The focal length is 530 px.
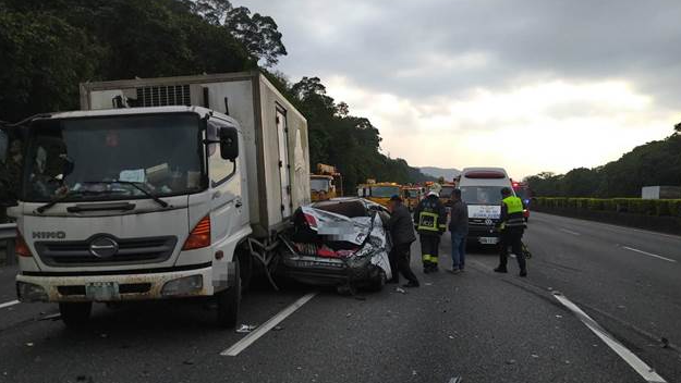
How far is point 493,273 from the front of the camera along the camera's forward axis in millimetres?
10680

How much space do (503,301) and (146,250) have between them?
5.17 metres

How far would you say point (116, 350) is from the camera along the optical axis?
17.2 ft

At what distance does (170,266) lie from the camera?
514 cm

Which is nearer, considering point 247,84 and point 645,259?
point 247,84

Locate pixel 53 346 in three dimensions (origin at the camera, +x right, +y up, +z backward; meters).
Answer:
(-2.93, -1.59, -5.40)

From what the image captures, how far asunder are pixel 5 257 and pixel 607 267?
14.1m

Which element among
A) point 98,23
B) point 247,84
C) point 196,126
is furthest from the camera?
point 98,23

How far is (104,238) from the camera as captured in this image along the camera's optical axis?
500 cm

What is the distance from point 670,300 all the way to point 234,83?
24.0ft

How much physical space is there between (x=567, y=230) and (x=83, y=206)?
23.4m

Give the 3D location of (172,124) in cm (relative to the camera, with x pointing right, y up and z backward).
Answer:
(-174, 70, -549)

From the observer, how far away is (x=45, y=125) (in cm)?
545

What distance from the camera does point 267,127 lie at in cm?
724

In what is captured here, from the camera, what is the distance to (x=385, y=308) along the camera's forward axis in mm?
7331

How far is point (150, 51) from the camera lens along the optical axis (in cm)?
3668

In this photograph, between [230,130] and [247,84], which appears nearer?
[230,130]

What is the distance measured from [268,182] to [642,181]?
86.2 meters

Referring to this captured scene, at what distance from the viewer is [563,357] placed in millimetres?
5140

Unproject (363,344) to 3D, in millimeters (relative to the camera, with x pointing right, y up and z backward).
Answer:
(237, -1589, -5493)

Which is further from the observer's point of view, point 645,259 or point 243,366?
point 645,259

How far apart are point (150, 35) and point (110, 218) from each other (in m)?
35.3

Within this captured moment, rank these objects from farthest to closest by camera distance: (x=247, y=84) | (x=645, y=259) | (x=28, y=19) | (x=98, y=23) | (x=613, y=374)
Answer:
(x=98, y=23) > (x=28, y=19) > (x=645, y=259) > (x=247, y=84) > (x=613, y=374)
